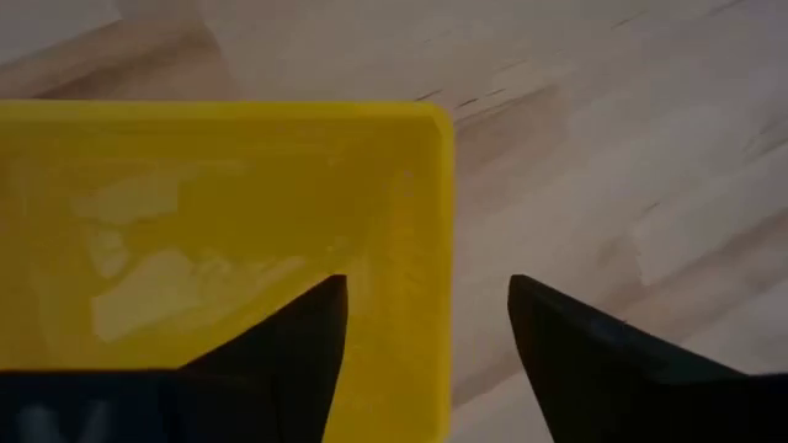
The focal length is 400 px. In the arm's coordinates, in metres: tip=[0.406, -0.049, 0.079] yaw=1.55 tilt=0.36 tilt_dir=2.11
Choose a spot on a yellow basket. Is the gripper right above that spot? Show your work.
Yellow basket: at (187, 208)
Where the gripper would land: (366, 241)
Gap right in the image ≈ -0.074 m
Gap up in the image ≈ 0.017 m
Image right, in the arm's axes = (cos(yaw), sin(yaw)) = (cos(1.55), sin(1.55)) = (0.021, 1.000)
Image up, in the arm's axes = (-sin(yaw), cos(yaw)) = (-1.000, 0.021)
Move = gap right * image right + gap up * image up = -0.074 * (0.021, 1.000) + 0.017 * (-1.000, 0.021) = (-0.019, -0.074) m
New position = tip + move = (0.406, -0.049) + (-0.019, -0.074) = (0.387, -0.123) m
Length of the move = sqrt((-0.019)^2 + (-0.074)^2) = 0.076 m
Lined up (within 0.02 m)? 0.076 >= 0.02, so no
